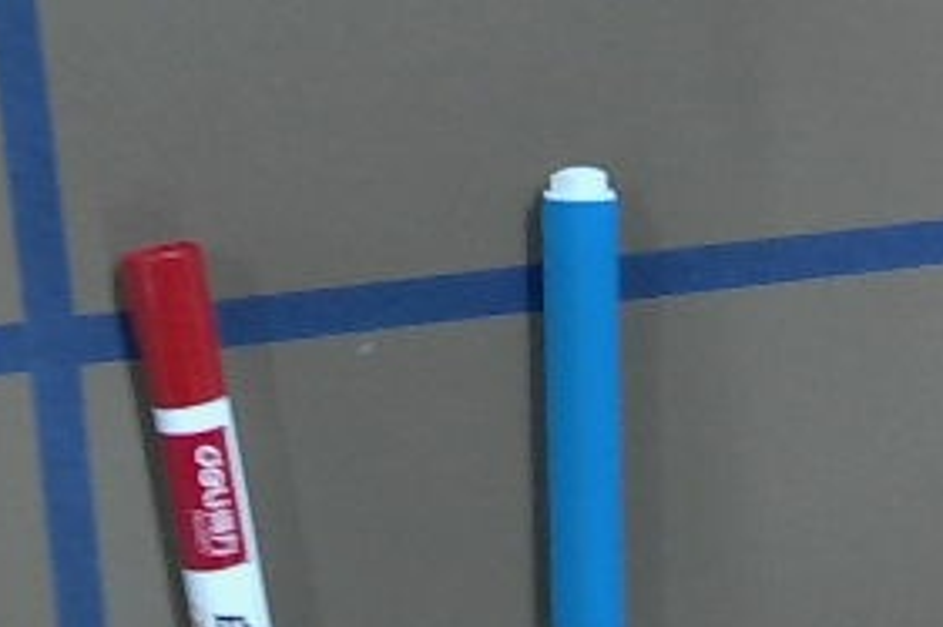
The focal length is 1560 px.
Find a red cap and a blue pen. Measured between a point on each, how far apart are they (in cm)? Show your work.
Red cap: at (166, 276), depth ≈ 30.4 cm
Blue pen: at (585, 440), depth ≈ 32.3 cm
Difference across the image ≈ 9.3 cm
Depth difference = 32.3 − 30.4 = 1.9 cm
Distance = √(difference across the image² + depth difference²) = √(9.3² + 1.9²) = 9.5 cm
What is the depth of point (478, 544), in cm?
33.2
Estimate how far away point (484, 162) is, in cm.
32.8
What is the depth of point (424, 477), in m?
0.33
